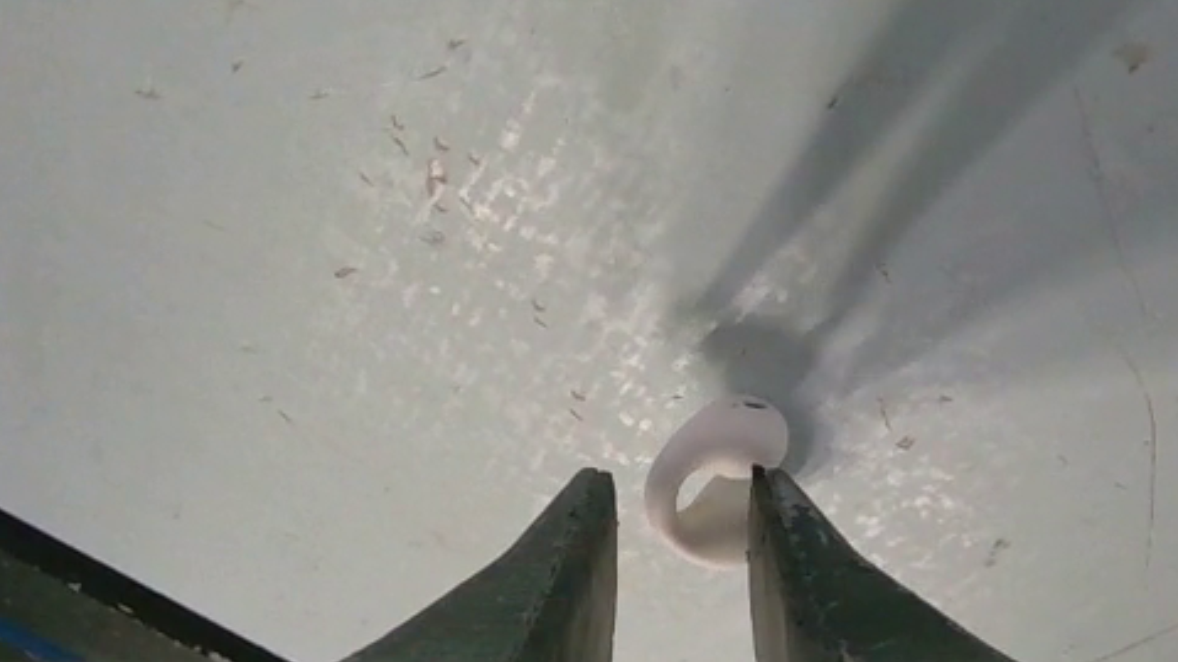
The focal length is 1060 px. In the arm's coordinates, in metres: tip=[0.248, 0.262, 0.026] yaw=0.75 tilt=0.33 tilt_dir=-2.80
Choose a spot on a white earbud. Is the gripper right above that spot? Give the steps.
White earbud: pixel (731, 436)
Spot straight below the gripper: (698, 446)
Error right in the image ≈ 0.004 m
Error up in the image ≈ 0.002 m
Image right, in the arm's axes = (cos(yaw), sin(yaw)) = (cos(0.75), sin(0.75)) = (0.732, 0.682)
Image up, in the arm's axes = (-sin(yaw), cos(yaw)) = (-0.682, 0.732)
Move = error right · image right + error up · image up = 0.004 · (0.732, 0.682) + 0.002 · (-0.682, 0.732) = (0.002, 0.004) m
Goal = tip + move = (0.248, 0.262) + (0.002, 0.004) = (0.250, 0.266) m
Distance to move = √(0.002² + 0.004²) = 0.004 m
Lined up (within 0.02 m)? 0.004 < 0.02, so yes
